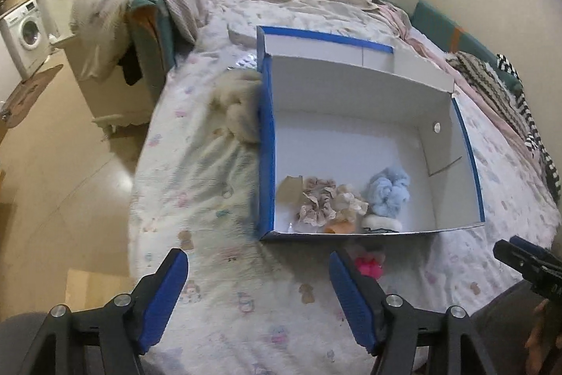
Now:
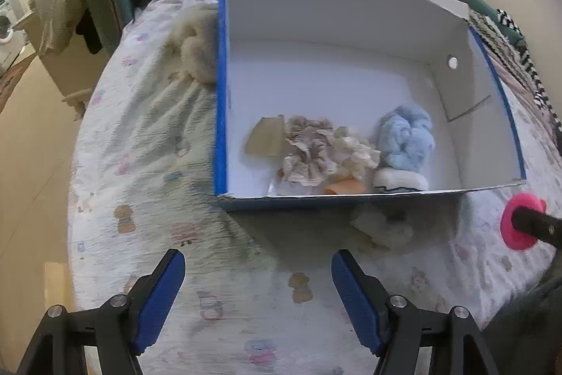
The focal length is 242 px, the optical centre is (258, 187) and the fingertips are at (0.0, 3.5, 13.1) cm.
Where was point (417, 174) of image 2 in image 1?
[393, 220]
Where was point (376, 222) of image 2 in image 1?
[360, 253]
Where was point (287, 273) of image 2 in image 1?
[299, 283]
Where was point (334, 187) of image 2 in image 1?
[333, 227]
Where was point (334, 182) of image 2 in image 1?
[333, 224]
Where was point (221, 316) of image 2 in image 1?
[253, 310]
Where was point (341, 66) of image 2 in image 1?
[346, 135]
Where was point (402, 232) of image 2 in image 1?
[379, 261]
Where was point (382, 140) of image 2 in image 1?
[369, 195]
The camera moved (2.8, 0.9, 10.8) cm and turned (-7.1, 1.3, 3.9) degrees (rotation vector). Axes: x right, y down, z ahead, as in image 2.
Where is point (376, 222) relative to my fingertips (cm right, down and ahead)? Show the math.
Match in image 1: (360, 253)
Lens distortion: too large to triangulate
Estimated depth ≈ 21.2 cm
Right of the camera ≈ 11.4 cm
Down from the camera ≈ 3.5 cm
From the fingertips = (right, down, depth) − fingertips = (11.4, 3.5, 21.2) − (0.0, 3.5, 13.1) = (11.4, 0.0, 8.1) cm
Between the fingers? no
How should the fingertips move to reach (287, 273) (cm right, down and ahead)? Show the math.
Match in image 1: (299, 283)
Lens distortion: too large to triangulate
Estimated depth ≈ 20.2 cm
Right of the camera ≈ 2.6 cm
Down from the camera ≈ 7.6 cm
From the fingertips = (right, down, depth) − fingertips = (2.6, 7.6, 20.2) − (0.0, 3.5, 13.1) = (2.6, 4.1, 7.1) cm
Between the fingers? no
